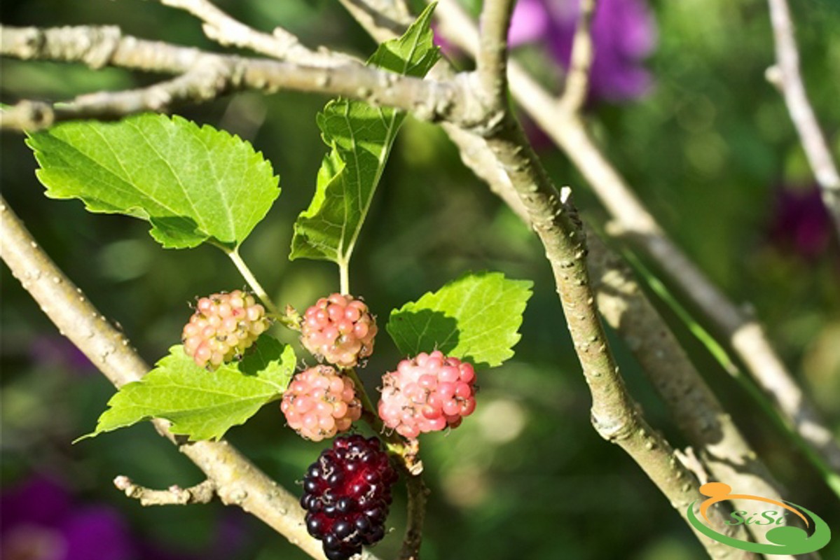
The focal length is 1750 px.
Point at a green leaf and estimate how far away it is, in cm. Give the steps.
Pixel: (160, 177)
Edge pixels: (26, 142), (271, 200)
Size in the image = sqrt((271 - 26)**2 + (200 - 142)**2) = 252 px
Actual size ~ 3.9 cm
Distance = focal length * actual size / size in the image = 1750 * 3.9 / 252 = 27.1 cm
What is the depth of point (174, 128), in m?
0.270
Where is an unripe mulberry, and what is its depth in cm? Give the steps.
Pixel: (427, 394)
Edge pixels: (379, 412), (475, 376)
Size in the image = sqrt((475 - 379)**2 + (412 - 376)**2) = 103 px
Actual size ~ 1.5 cm
Distance = focal length * actual size / size in the image = 1750 * 1.5 / 103 = 25.5 cm
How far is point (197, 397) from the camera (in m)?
0.262
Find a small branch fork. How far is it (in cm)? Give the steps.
Pixel: (168, 493)
Edge pixels: (117, 488), (214, 495)
Size in the image = sqrt((214 - 117)**2 + (495 - 488)**2) = 97 px
Actual size ~ 1.5 cm
Distance = focal length * actual size / size in the image = 1750 * 1.5 / 97 = 27.1 cm
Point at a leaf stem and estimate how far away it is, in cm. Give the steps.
Pixel: (253, 282)
Edge pixels: (228, 250), (281, 320)
Size in the image = sqrt((281 - 228)**2 + (320 - 250)**2) = 88 px
Actual size ~ 1.4 cm
Distance = focal length * actual size / size in the image = 1750 * 1.4 / 88 = 27.8 cm
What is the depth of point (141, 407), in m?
0.258
